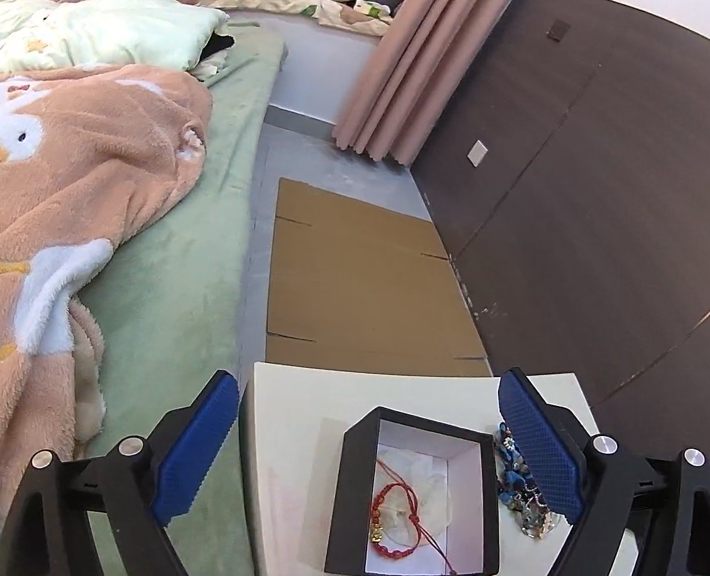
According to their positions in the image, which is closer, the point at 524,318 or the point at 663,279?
the point at 663,279

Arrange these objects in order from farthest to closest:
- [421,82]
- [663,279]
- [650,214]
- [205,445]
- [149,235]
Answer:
[421,82], [650,214], [663,279], [149,235], [205,445]

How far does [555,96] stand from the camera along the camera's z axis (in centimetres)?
94.0

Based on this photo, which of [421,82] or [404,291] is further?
[421,82]

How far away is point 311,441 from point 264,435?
0.121 feet

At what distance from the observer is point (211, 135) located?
479 millimetres

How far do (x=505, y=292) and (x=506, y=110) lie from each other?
717mm

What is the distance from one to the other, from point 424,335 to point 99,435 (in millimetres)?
952

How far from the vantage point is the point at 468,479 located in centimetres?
25.0

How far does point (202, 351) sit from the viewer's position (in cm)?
27.1

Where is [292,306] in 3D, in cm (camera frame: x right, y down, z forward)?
(-16.4, 4.8, 93.1)

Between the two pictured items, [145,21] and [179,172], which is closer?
[179,172]

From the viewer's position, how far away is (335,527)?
0.676 ft

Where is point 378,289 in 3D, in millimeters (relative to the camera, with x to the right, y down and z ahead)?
(73, 4, 1107)

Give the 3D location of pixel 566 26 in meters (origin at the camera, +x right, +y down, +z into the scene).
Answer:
(0.767, -0.955, 0.866)

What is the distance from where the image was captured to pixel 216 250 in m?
0.35

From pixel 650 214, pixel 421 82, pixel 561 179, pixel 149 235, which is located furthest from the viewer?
pixel 421 82

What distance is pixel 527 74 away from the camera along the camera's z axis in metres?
1.06

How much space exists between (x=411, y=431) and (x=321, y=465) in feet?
0.24

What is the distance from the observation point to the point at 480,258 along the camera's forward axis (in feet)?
4.00

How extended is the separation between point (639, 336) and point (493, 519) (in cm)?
70.2

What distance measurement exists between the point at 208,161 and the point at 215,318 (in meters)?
0.26

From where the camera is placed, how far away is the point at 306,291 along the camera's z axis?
980mm
